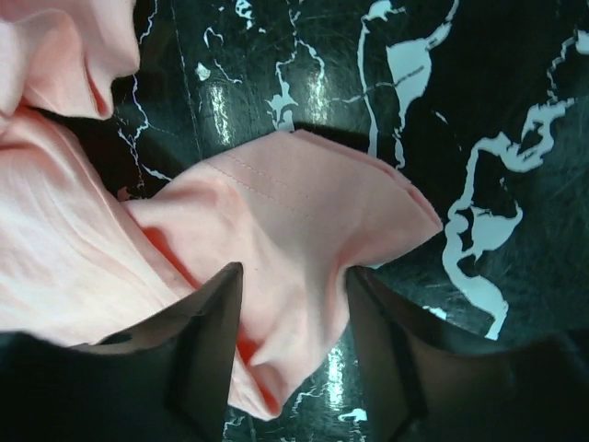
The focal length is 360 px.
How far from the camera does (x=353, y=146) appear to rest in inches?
5.19

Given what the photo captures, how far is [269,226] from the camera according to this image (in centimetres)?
14.5

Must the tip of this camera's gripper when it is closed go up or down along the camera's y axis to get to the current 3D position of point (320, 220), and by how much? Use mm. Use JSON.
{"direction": "up", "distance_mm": 21}

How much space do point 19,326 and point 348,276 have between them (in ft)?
0.73

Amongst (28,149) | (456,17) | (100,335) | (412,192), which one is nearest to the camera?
(456,17)

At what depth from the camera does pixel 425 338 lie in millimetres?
74

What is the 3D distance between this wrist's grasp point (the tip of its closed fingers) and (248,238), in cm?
2.5

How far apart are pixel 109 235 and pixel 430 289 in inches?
5.69

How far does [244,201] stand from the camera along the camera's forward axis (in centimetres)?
14.6

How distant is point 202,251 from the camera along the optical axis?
6.75 inches

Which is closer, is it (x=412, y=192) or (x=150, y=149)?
(x=412, y=192)

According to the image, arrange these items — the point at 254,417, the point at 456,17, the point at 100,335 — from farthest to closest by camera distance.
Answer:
the point at 254,417 > the point at 100,335 > the point at 456,17

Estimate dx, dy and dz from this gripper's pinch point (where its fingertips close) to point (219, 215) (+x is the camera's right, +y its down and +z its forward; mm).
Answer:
(-32, -24, 6)

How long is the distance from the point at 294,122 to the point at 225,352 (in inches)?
3.34

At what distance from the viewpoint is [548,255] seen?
12.1 centimetres

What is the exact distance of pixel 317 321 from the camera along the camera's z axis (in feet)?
0.50

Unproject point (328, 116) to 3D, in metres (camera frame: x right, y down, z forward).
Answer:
(0.011, -0.039, 0.131)

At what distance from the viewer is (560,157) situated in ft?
0.35

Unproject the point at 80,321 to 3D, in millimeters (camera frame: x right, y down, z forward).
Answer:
(-132, 59, 217)

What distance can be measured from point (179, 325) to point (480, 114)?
106 mm

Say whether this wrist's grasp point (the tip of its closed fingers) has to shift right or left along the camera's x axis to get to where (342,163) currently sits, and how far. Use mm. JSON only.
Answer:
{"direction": "right", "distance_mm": 18}

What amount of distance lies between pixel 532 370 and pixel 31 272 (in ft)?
0.75

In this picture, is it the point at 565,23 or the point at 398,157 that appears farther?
the point at 398,157

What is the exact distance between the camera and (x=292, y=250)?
14.5cm

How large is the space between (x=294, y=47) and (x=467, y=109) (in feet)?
0.20

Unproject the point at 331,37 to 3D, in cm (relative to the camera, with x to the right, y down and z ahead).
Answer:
(1.1, -6.2, 11.8)
